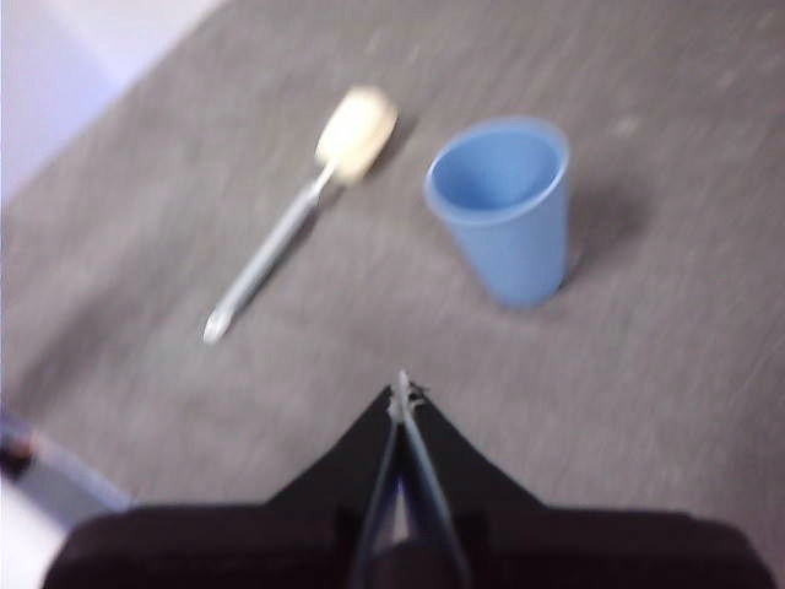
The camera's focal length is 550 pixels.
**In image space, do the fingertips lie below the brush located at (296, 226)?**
Yes.

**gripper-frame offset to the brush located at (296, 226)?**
Left: 9.8 cm; down: 5.6 cm; forward: 38.7 cm.

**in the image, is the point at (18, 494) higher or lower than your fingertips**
Lower.

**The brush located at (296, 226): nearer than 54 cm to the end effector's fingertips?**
Yes.

